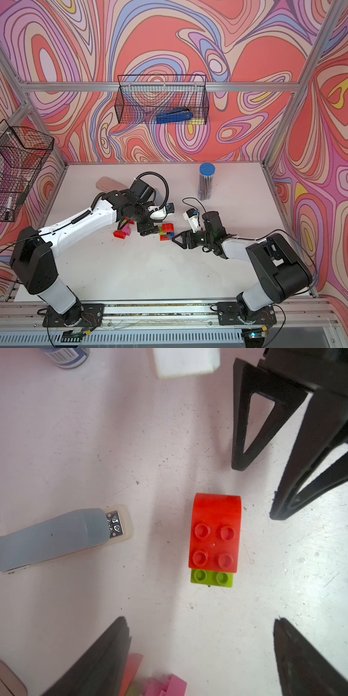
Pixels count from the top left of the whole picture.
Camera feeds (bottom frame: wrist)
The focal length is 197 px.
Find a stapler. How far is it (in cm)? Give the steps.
Location: (60, 539)
Edges: (51, 518), (62, 555)
Apparent size = √((62 - 51)² + (555 - 518)²) = 39 px
Physical size ≈ 3.3 cm
Distance = focal length × physical size / apparent size = 197 × 3.3 / 39 = 16.7 cm
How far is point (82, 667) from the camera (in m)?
0.065
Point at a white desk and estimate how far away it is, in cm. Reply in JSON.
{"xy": [38, 436], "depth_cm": 25.0}
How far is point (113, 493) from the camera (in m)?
0.237
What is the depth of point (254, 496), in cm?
21.5
